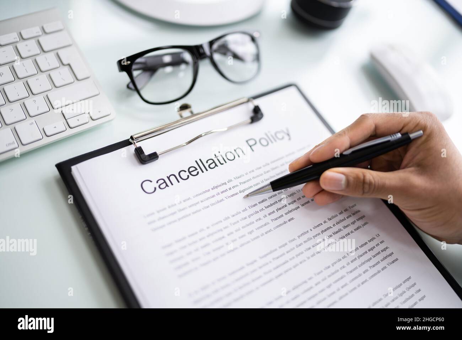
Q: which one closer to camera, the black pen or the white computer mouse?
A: black pen
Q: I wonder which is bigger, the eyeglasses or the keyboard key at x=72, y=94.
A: eyeglasses
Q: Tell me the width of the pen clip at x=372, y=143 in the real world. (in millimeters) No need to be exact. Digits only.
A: 4
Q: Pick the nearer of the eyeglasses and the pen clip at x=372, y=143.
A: pen clip
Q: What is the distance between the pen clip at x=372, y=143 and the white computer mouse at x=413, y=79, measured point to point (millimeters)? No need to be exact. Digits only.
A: 128
